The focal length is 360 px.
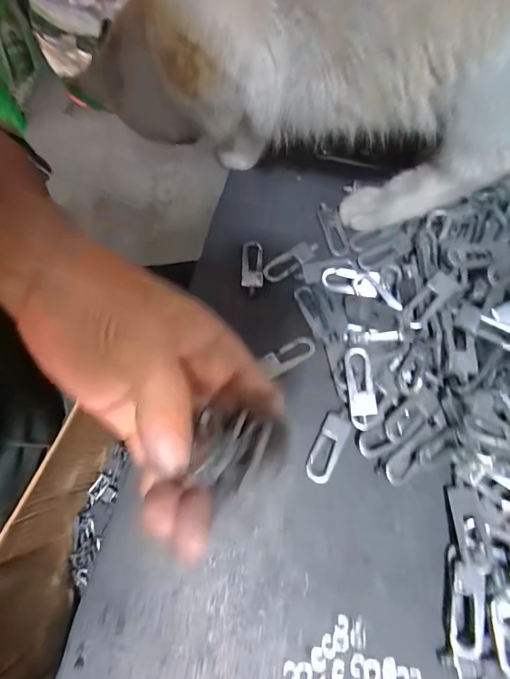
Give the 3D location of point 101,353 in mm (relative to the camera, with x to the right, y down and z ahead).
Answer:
(-62, 6, 143)

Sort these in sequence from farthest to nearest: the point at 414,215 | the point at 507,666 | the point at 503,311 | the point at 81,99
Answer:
the point at 81,99 → the point at 414,215 → the point at 503,311 → the point at 507,666

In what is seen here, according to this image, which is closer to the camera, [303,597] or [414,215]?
[303,597]

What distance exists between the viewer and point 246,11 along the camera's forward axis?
0.151 metres

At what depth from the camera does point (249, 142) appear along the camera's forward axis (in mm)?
241

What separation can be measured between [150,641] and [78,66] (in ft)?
4.534

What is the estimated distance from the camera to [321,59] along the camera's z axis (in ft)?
0.507

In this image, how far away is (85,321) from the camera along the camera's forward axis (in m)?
0.139

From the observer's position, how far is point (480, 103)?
6.52 inches

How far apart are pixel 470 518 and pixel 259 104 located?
25.1cm

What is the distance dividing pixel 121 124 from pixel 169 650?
1501 mm

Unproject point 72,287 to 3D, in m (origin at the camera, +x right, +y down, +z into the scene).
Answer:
(-0.072, -0.021, 0.140)

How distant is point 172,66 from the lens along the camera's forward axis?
208mm

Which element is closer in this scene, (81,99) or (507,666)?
(507,666)

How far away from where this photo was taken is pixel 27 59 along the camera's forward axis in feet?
3.939

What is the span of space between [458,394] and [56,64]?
4.652 feet

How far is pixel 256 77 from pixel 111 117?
1.353m

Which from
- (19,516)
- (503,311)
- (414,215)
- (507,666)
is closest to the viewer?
(507,666)

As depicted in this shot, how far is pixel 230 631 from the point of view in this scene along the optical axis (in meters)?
0.182

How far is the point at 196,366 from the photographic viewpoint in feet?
0.525

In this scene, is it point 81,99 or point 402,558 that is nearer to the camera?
point 402,558

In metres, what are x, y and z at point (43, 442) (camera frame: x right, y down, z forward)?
(-0.171, 0.083, 0.289)

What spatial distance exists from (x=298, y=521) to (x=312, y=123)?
0.722 feet
